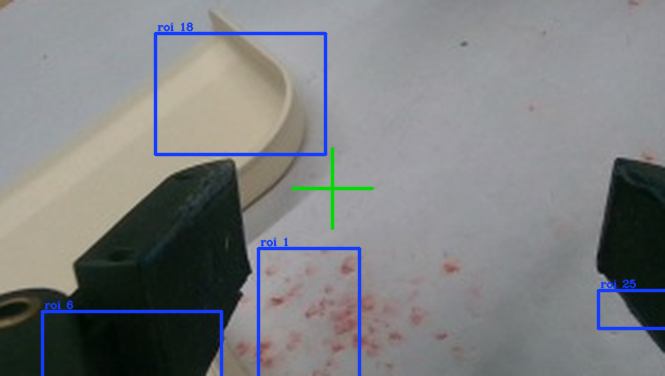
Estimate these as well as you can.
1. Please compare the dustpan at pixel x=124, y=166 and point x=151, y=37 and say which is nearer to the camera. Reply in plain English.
The dustpan at pixel x=124, y=166 is closer to the camera.
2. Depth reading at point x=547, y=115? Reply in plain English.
It's roughly 6.8 inches from the lens.
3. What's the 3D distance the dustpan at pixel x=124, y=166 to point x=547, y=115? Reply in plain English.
6.6 inches or so.
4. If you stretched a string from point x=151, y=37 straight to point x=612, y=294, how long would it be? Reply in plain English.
Straight line: 9.7 inches.
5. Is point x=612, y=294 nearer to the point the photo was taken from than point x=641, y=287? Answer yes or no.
No.
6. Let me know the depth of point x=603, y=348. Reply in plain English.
That's 4.9 inches.
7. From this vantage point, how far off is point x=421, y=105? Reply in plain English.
Maybe 7.6 inches.
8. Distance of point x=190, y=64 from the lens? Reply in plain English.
Its depth is about 9.9 inches.
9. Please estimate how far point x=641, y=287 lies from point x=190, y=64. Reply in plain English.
~8.4 inches
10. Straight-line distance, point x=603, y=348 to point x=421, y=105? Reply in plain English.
Around 4.1 inches.
